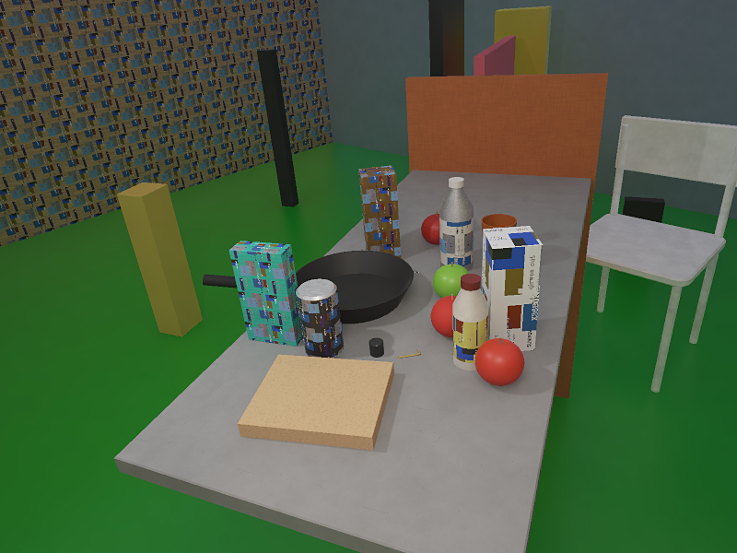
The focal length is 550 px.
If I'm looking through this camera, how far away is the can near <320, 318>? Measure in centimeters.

Approximately 86.3 cm.

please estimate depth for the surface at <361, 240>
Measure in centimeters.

Approximately 132.0 cm.

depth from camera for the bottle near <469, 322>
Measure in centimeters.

Approximately 81.0 cm.

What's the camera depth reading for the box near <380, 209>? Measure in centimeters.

Approximately 114.7 cm.

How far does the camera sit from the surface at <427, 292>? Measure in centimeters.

Approximately 107.4 cm.

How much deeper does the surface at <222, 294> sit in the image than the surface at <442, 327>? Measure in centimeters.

Approximately 193.9 cm.

